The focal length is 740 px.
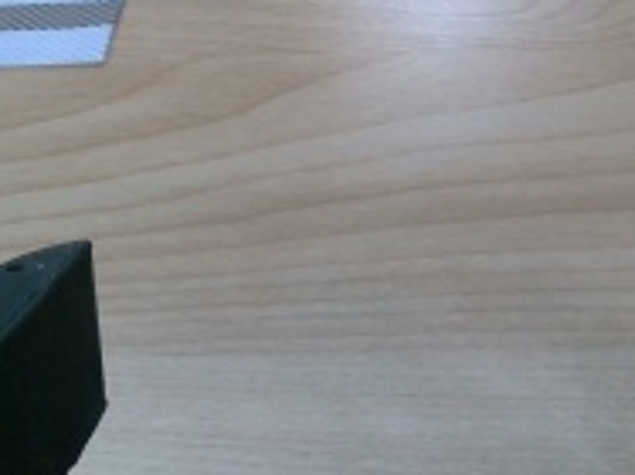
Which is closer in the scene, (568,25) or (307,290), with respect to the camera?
(307,290)

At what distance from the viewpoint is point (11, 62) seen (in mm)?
200

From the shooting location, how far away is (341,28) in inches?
7.76

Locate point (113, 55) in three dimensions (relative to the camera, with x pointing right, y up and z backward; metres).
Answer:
(-0.055, 0.049, -0.198)

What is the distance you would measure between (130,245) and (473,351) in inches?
3.01

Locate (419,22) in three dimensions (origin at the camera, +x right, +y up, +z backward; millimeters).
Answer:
(27, 58, -197)

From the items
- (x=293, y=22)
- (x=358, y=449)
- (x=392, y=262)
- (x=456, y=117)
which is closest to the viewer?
(x=358, y=449)

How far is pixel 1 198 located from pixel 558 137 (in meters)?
0.130

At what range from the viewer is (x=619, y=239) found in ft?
0.503

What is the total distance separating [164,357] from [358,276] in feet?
0.139

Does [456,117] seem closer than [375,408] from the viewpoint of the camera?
No

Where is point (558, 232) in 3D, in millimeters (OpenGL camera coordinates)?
(51, 1, -155)

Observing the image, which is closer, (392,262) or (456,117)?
(392,262)

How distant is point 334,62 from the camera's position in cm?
19.0

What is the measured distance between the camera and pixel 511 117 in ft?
0.574

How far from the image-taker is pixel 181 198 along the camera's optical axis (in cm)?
16.8

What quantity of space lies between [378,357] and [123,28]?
121 mm

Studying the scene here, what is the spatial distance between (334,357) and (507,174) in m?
0.059

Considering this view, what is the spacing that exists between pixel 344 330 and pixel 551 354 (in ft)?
0.131

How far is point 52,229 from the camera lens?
166mm

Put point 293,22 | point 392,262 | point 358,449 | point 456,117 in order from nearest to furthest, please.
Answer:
point 358,449
point 392,262
point 456,117
point 293,22

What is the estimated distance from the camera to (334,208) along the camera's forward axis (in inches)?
6.43

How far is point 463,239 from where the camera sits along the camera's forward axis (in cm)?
15.6
